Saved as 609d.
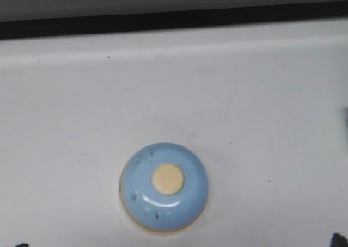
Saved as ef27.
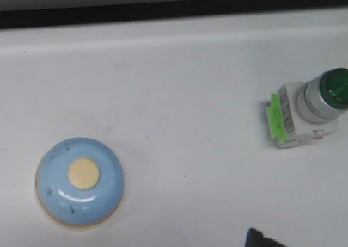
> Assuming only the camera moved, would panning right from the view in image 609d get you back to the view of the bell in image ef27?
yes
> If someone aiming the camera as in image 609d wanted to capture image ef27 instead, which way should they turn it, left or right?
right
